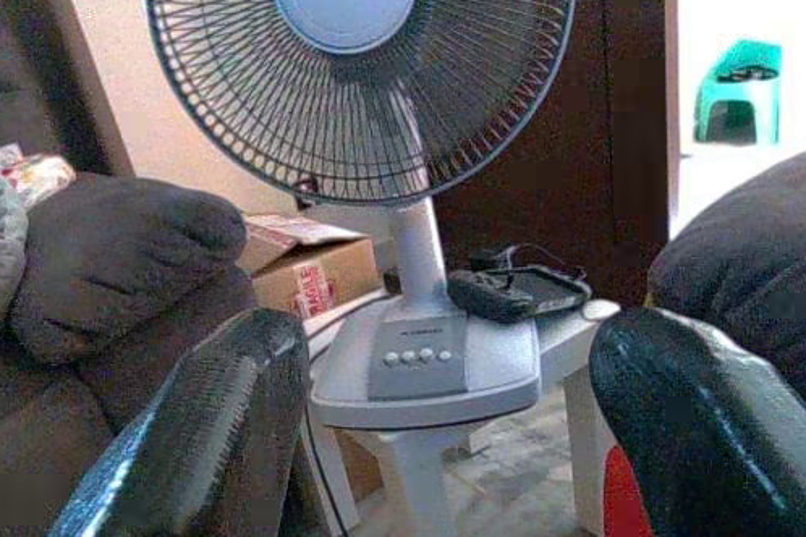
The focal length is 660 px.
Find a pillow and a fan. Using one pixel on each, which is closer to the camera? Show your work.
Pillow: pixel (91, 285), depth ≈ 72.0 cm
Fan: pixel (361, 50), depth ≈ 49.1 cm
Depths: 49.1 < 72.0
Closer to the camera: fan
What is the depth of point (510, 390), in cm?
64.8
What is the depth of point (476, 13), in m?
0.557
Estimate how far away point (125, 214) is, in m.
0.779
